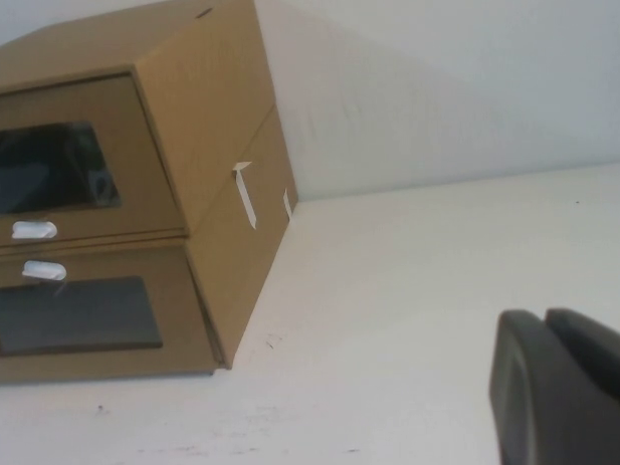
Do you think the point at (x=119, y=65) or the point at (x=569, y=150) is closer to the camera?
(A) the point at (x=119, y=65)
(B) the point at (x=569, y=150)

(A)

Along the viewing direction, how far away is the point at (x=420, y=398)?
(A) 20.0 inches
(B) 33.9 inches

(A)

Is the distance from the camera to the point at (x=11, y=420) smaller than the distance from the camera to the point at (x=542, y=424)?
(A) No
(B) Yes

(A)

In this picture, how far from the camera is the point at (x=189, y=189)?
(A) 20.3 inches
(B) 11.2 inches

(A)

